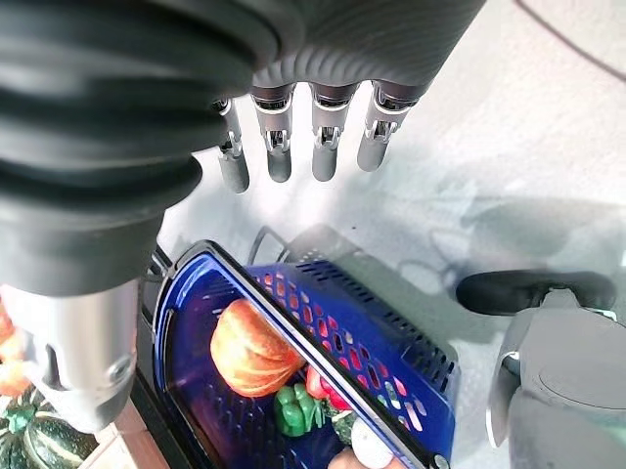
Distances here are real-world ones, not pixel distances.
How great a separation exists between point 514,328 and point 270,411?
439 millimetres

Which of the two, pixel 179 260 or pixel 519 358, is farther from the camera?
pixel 179 260

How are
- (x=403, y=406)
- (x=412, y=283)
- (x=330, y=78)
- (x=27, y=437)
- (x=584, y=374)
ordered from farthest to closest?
1. (x=412, y=283)
2. (x=27, y=437)
3. (x=403, y=406)
4. (x=584, y=374)
5. (x=330, y=78)

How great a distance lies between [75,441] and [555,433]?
57.5 cm

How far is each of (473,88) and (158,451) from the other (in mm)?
776

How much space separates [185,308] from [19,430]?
0.30 metres

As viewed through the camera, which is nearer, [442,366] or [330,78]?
[330,78]

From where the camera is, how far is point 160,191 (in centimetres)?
5.8

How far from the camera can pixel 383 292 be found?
66.5cm

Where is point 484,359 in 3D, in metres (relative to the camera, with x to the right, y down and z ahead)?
(0.335, 0.194, 0.566)

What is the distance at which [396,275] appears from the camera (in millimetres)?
647

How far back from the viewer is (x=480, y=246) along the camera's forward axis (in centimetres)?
56.4

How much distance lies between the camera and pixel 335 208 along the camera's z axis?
720 millimetres

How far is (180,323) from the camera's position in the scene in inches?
21.13

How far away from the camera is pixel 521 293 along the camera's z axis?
1.628 feet

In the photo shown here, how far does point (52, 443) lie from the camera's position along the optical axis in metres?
0.45

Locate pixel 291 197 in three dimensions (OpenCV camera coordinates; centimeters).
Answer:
(-1.6, -13.7, 79.3)

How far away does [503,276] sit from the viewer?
526 millimetres

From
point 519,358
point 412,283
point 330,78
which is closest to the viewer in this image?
point 330,78

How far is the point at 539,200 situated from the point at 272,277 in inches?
17.92

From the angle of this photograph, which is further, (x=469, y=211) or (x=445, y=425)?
(x=469, y=211)

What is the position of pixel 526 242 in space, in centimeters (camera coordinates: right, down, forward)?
(38.4, -1.5, 52.8)

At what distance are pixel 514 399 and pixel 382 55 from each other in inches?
8.99
